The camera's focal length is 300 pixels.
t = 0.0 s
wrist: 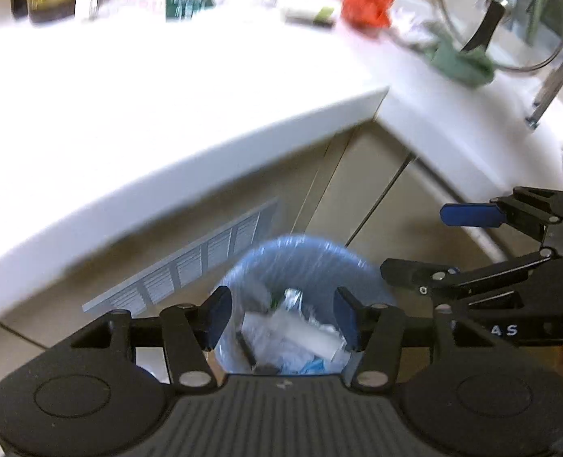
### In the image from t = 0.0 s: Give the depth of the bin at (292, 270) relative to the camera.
around 0.454 m

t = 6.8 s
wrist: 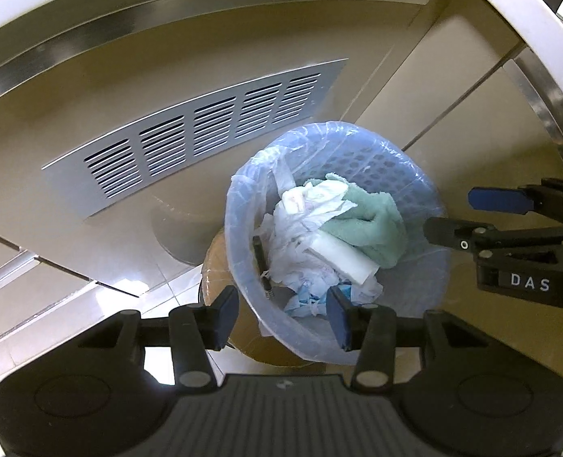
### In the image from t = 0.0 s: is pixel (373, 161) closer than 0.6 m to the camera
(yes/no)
yes

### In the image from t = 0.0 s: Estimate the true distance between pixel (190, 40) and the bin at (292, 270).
around 0.341 m

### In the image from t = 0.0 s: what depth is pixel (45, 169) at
around 0.124 m

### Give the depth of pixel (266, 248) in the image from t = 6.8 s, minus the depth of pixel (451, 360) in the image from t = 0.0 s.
0.285 m

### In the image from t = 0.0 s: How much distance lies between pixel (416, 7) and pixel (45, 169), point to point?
around 0.746 m

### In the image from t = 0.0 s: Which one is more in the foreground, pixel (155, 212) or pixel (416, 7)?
pixel (155, 212)

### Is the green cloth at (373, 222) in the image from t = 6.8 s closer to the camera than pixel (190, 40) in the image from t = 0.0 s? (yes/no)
no

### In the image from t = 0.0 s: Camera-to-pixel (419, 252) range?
around 0.339 m

